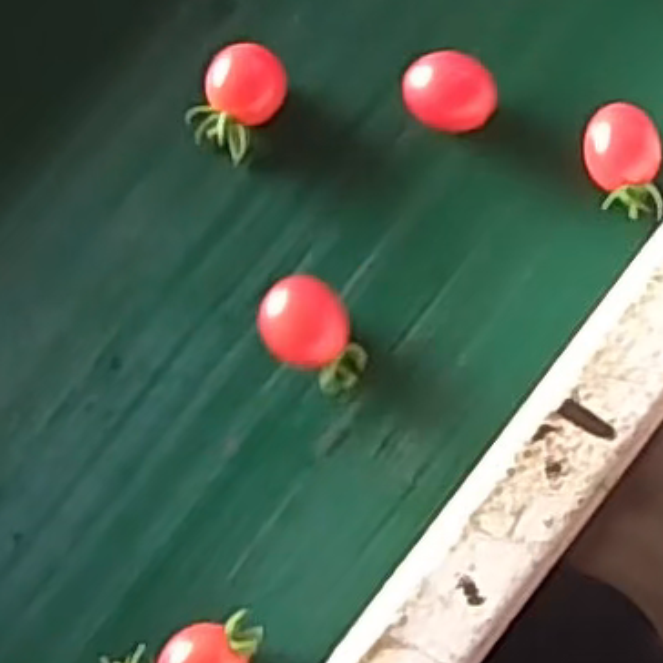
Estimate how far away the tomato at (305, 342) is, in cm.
37.9
